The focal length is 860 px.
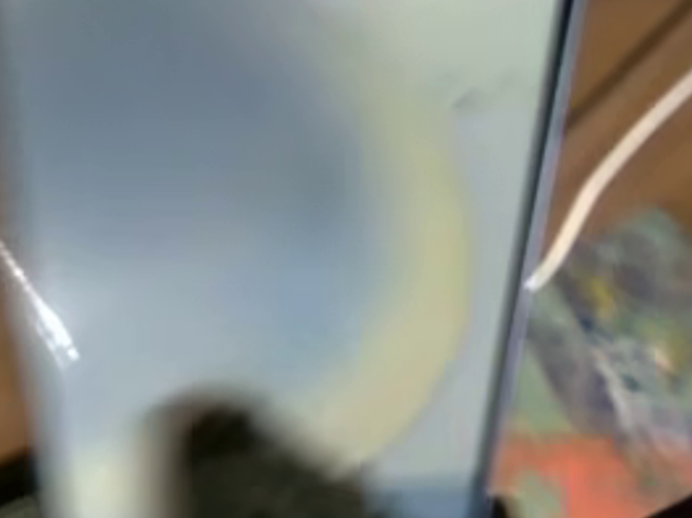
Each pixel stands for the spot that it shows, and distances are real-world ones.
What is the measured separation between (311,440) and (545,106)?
0.195 feet

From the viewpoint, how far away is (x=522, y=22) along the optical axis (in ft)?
0.340

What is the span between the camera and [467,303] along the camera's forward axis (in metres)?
0.122

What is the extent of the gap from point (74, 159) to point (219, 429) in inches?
1.91

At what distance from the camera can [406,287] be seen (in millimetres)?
120

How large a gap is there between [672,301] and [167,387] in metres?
0.926

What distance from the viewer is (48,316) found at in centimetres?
12.2

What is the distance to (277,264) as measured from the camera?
118 mm

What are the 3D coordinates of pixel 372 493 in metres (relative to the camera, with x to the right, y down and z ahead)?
(0.004, 0.038, 0.138)

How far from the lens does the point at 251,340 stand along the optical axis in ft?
0.408

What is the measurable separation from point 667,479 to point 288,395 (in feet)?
3.326

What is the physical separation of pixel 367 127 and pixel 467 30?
0.016 m

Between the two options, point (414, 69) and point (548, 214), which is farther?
point (548, 214)

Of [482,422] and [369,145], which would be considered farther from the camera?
[482,422]

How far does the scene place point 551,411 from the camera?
111.6cm

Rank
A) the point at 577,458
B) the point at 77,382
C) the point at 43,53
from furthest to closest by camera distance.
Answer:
the point at 577,458 > the point at 77,382 > the point at 43,53

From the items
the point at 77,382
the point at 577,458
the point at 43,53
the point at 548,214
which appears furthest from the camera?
the point at 577,458

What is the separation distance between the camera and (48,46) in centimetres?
10.2

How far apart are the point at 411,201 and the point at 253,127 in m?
0.022

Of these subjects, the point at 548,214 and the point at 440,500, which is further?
the point at 548,214

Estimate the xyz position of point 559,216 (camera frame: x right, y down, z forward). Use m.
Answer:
(0.147, -0.029, 0.641)

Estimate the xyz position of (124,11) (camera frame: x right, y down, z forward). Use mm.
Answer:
(-27, -30, 101)

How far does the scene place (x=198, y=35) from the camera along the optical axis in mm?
103
